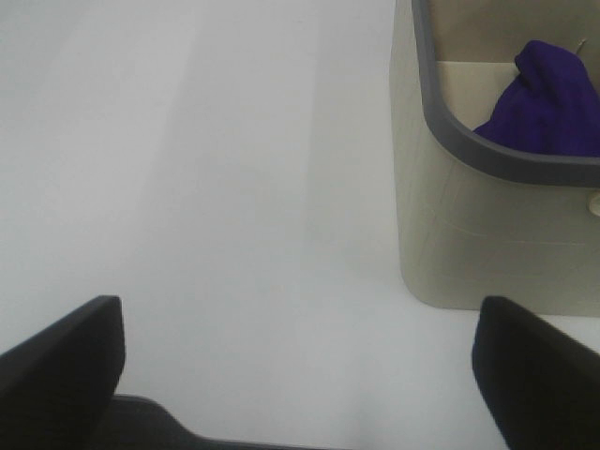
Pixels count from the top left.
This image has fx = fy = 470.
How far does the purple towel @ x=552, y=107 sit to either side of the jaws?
24.1 centimeters to the right

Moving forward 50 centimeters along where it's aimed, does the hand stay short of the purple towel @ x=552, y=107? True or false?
false

